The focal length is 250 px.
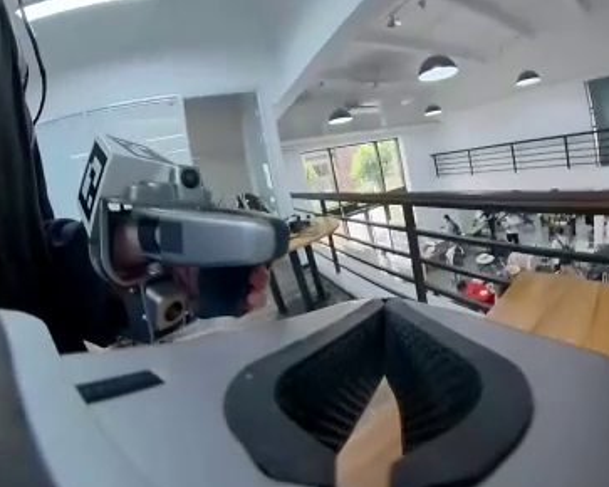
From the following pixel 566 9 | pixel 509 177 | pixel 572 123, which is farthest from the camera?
pixel 509 177

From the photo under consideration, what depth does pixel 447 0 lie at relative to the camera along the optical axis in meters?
1.895

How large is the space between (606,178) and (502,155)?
2211 mm

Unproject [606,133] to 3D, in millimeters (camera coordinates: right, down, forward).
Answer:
(5060, -1628, 2040)

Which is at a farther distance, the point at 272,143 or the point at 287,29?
the point at 272,143

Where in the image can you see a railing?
(606, 212)

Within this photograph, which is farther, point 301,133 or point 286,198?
point 301,133

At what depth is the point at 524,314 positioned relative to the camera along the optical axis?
44.8cm

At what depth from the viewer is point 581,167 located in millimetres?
2649

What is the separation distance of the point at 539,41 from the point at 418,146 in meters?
3.750

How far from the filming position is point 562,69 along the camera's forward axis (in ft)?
7.148

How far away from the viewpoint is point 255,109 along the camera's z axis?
255.8 centimetres

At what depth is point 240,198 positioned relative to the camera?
181.2cm

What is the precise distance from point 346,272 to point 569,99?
16.212 ft

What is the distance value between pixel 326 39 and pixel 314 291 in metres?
2.030

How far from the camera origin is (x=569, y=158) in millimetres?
2806

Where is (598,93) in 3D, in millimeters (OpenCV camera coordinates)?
(4886, -2368, 1887)

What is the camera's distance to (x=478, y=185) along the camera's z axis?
481.4cm
